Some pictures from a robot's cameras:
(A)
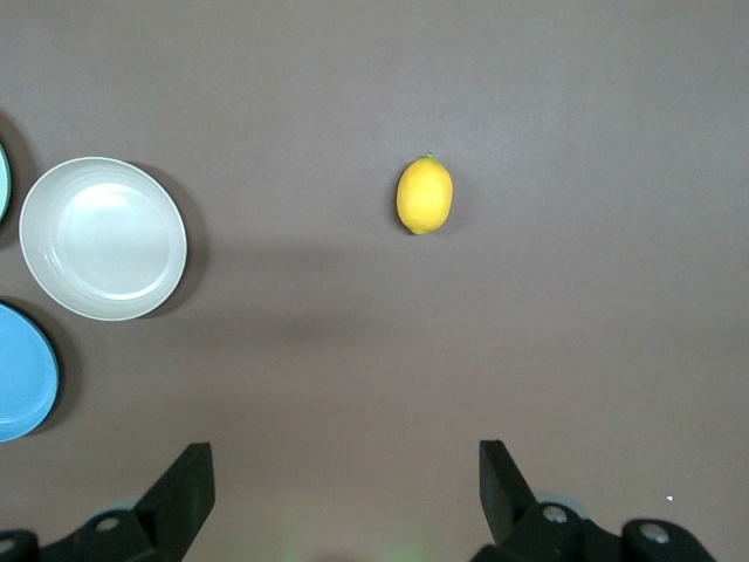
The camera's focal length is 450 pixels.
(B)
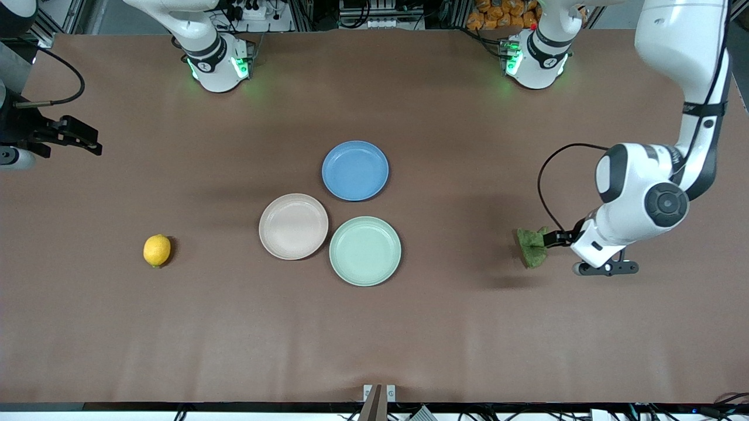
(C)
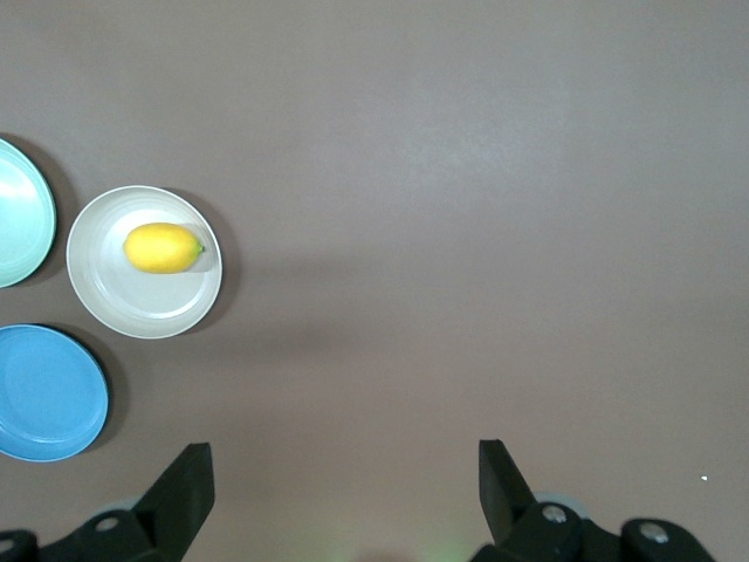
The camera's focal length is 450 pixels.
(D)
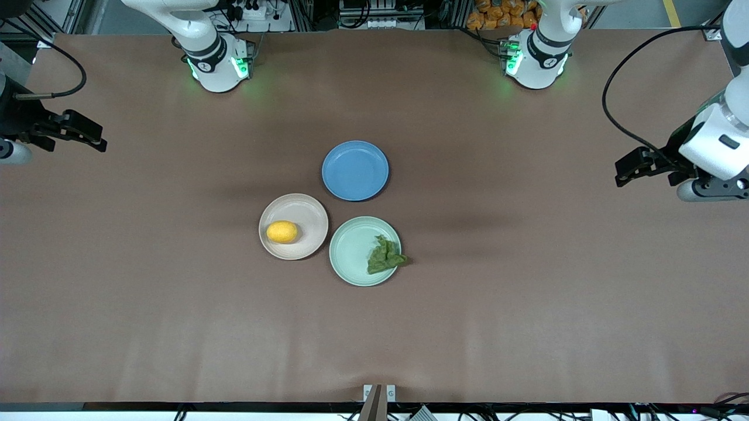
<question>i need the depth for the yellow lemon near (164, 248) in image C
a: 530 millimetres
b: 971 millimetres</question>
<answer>a: 530 millimetres</answer>
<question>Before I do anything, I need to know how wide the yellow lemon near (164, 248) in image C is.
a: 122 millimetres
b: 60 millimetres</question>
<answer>b: 60 millimetres</answer>
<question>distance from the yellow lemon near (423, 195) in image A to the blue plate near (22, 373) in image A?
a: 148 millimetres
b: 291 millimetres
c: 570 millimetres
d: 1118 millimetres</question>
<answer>c: 570 millimetres</answer>
